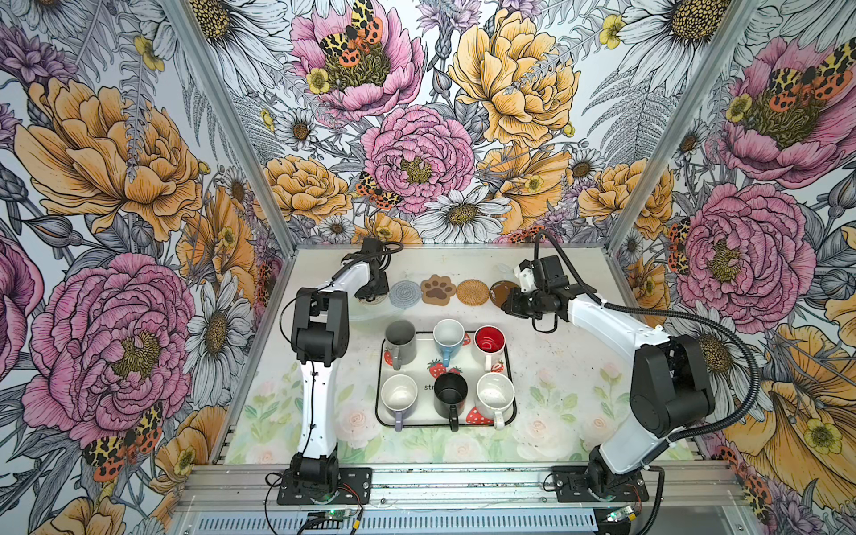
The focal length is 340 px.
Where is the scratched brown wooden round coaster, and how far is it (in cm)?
(500, 290), 112.0 cm
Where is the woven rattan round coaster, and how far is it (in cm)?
(474, 293), 111.1 cm
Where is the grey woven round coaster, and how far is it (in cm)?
(403, 294), 110.0 cm
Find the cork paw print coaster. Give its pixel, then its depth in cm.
(435, 290), 111.7 cm
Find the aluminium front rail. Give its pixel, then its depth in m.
(697, 485), 0.769 m
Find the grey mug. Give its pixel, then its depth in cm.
(400, 335), 88.6 cm
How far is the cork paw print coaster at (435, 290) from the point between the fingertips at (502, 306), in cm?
26.5
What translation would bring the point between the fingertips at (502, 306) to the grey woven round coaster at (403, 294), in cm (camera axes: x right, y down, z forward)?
-28.8, -2.6, 16.9
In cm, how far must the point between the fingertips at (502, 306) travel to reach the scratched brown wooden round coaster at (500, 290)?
19.5
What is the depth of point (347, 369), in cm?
93.5
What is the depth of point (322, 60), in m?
0.830
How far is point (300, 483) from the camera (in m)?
0.691
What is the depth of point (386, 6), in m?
0.757
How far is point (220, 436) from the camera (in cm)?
86.9
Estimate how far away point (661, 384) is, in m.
0.471
